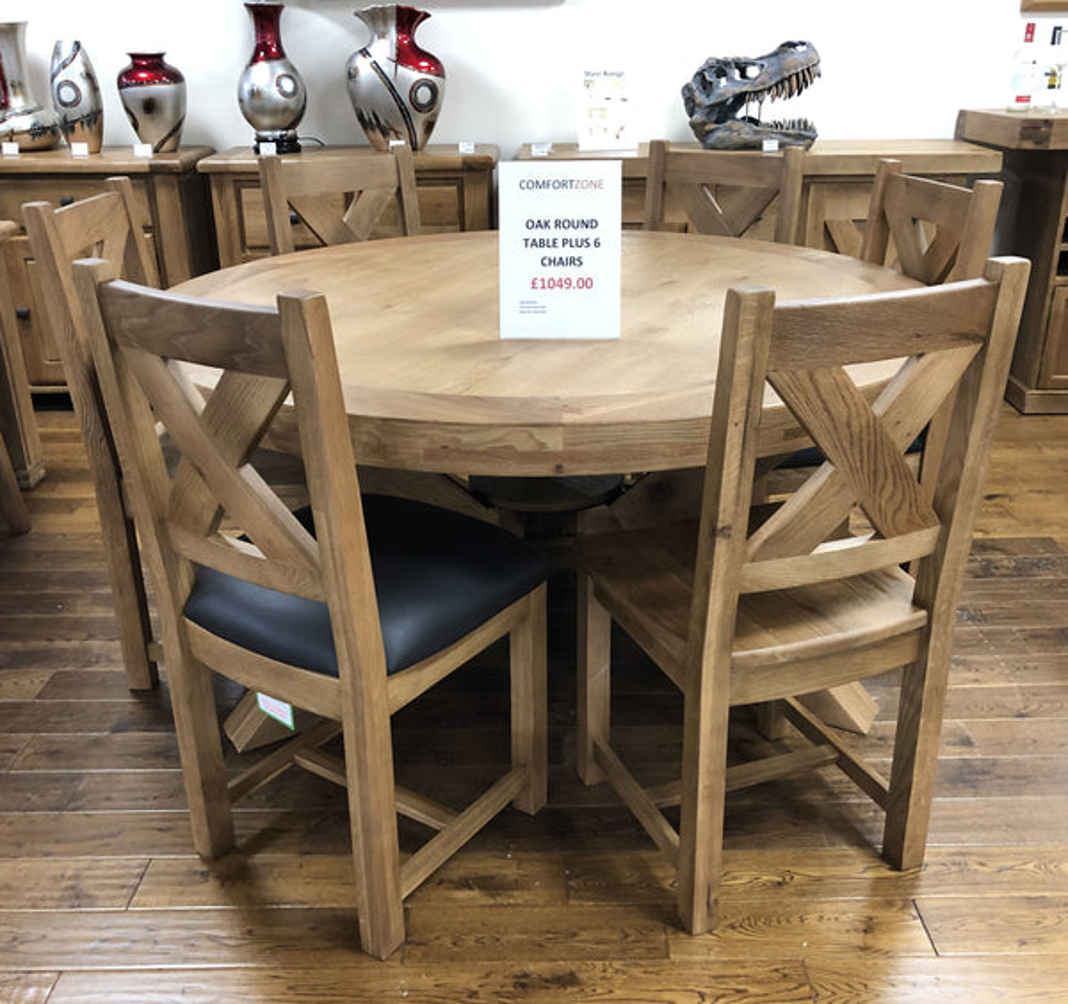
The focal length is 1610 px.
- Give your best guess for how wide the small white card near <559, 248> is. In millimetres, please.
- It's about 199 millimetres across.
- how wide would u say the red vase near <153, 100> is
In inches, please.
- My estimate is 6.7 inches.
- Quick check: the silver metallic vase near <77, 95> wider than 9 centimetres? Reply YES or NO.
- YES
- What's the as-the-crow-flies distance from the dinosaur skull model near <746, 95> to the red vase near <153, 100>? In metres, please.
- They're about 1.610 metres apart.
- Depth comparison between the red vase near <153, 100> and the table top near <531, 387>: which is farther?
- The red vase is the more distant one.
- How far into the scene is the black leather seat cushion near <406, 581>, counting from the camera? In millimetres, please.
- It's 2562 millimetres away.
